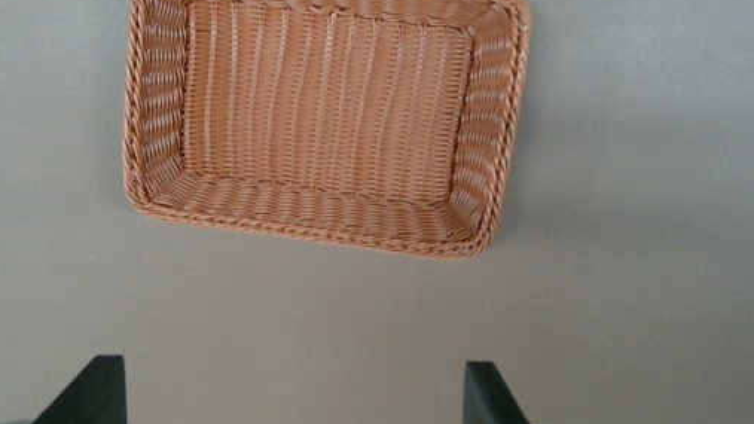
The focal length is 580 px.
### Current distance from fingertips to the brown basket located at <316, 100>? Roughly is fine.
42 cm

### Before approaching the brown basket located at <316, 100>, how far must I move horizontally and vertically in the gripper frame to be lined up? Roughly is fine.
left 1 cm and up 10 cm

